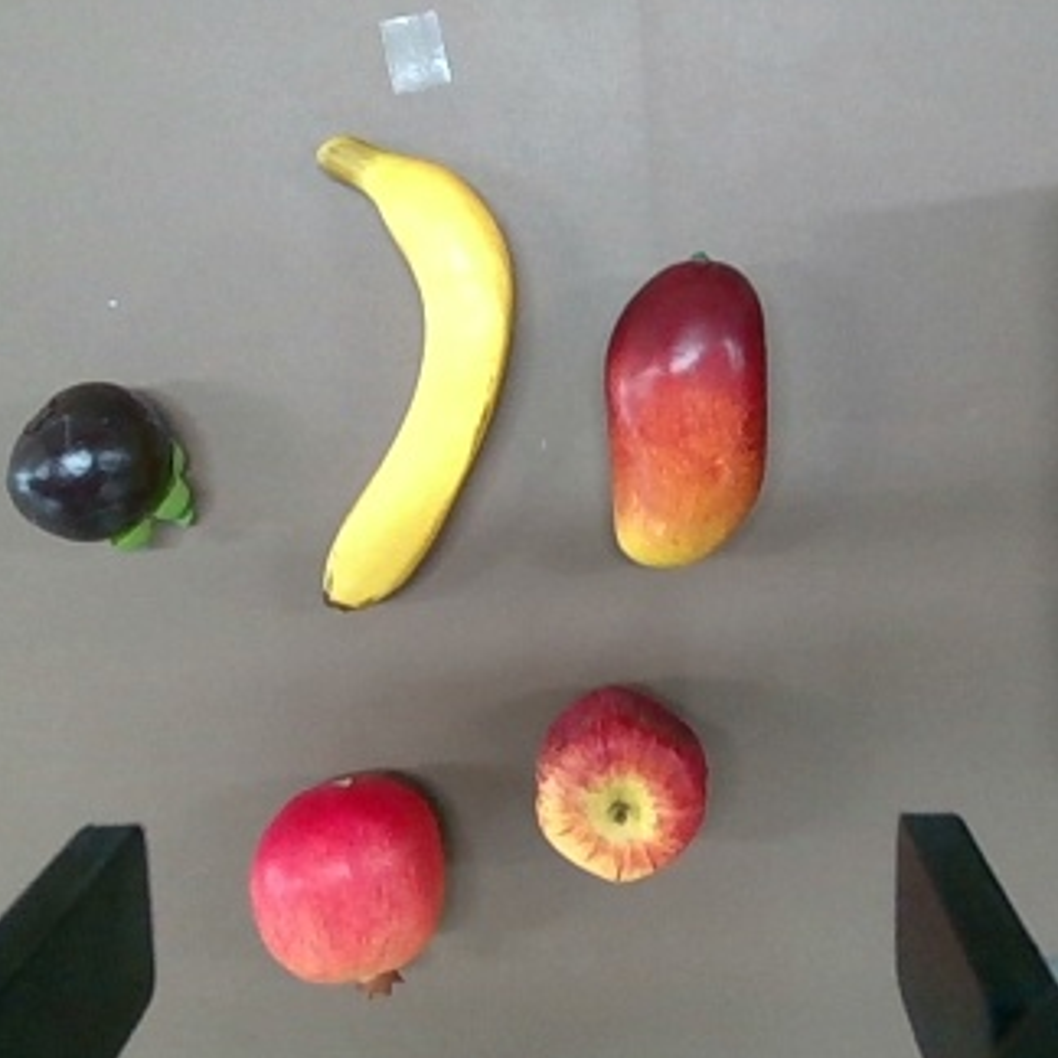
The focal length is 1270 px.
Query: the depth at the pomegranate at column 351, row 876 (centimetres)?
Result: Roughly 48.3 centimetres.
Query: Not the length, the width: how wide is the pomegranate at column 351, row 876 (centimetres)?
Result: Roughly 7.4 centimetres.
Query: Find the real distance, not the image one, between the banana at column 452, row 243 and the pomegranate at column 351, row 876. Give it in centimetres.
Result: Roughly 24.6 centimetres.
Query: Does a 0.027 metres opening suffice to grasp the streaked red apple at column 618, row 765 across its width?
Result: No.
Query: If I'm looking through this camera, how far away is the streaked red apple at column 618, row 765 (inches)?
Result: Roughly 19.0 inches.
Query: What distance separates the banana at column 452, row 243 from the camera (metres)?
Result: Roughly 0.492 metres.
